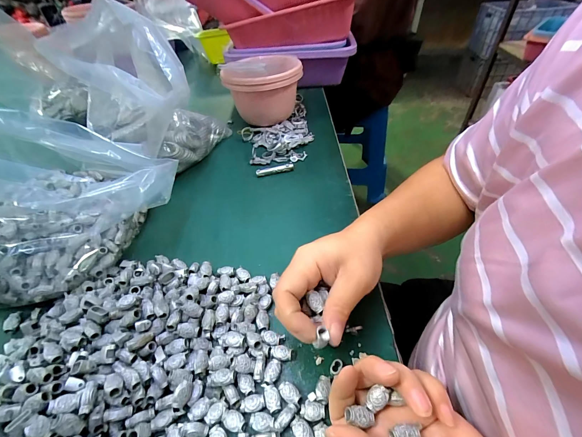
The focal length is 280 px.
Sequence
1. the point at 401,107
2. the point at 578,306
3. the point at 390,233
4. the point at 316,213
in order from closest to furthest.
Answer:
the point at 578,306, the point at 390,233, the point at 316,213, the point at 401,107

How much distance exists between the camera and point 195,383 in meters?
0.236

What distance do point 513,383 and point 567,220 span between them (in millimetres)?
106

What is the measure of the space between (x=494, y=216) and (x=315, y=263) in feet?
0.466

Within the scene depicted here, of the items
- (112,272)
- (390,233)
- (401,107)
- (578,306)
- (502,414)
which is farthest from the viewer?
(401,107)

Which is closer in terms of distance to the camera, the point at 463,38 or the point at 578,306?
the point at 578,306

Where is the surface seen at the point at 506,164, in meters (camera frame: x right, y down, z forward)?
(0.173, -0.043, 0.224)

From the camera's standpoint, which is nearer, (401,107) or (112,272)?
(112,272)

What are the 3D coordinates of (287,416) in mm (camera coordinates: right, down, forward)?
(-2, 150, 213)

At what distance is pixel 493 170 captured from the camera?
23.8 cm

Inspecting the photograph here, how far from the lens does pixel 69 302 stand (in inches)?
10.75

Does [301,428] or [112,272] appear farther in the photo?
[112,272]

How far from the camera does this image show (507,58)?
1.674 m

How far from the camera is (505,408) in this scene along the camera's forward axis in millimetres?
179

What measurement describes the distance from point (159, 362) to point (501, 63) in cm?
227.6

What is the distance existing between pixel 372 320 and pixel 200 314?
0.542 feet

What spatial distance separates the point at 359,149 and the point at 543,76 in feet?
4.522

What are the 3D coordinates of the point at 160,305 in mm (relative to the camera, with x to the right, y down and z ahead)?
(-120, 80, 258)

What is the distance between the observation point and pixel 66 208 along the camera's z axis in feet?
1.061

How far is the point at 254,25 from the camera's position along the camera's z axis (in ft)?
1.792

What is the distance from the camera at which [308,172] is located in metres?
0.447

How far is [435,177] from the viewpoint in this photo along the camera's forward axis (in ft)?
1.043

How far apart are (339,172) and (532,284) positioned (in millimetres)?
297
